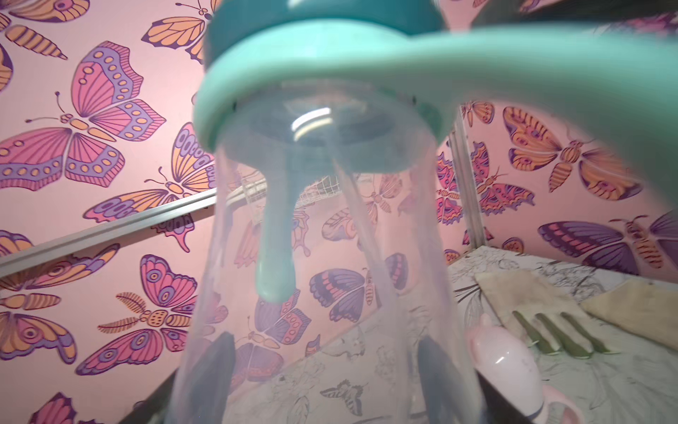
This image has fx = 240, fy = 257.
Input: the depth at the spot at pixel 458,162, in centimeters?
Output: 75.5 centimeters
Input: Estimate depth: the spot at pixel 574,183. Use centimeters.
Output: 53.8 centimeters
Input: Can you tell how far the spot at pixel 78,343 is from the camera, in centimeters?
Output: 42.9 centimeters
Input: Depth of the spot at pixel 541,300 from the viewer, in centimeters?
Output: 47.5 centimeters
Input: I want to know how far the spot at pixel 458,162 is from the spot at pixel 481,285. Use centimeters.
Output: 35.8 centimeters
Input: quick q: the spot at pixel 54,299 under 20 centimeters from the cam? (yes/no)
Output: No
